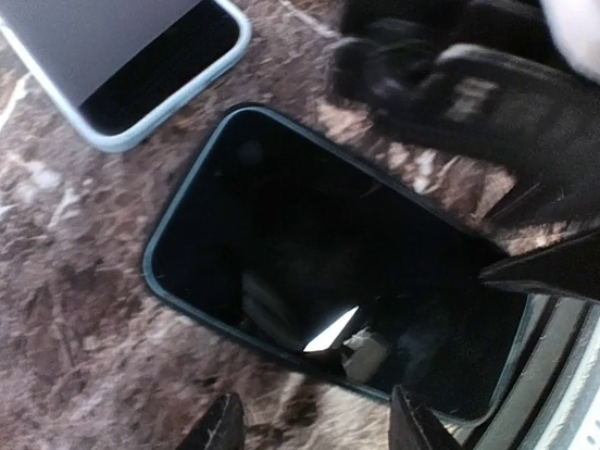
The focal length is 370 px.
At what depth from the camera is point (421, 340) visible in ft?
0.434

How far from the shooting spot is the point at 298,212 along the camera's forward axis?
0.129 m

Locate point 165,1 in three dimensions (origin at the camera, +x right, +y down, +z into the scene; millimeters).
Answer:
(-53, -87, 122)

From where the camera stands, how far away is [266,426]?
0.397 ft

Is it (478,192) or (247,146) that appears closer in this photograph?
(247,146)

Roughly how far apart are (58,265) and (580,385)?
0.253 meters

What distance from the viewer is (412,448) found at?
0.232 feet

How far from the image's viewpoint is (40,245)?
0.369ft

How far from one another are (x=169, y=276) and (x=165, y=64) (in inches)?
2.94

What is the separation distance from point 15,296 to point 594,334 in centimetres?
27.4

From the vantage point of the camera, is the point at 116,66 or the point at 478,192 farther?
the point at 478,192

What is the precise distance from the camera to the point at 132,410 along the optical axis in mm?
112

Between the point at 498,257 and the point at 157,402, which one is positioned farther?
the point at 498,257

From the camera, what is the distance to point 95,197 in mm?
119

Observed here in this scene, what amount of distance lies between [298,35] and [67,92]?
0.314 ft

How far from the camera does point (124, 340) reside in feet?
0.378

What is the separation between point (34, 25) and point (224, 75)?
0.086m

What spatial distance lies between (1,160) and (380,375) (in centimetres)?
16.8

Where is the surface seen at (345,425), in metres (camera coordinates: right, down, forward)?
(0.017, 0.076, 0.127)

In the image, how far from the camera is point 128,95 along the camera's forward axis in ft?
0.378

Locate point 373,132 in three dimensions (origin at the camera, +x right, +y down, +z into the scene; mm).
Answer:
(29, -37, 145)
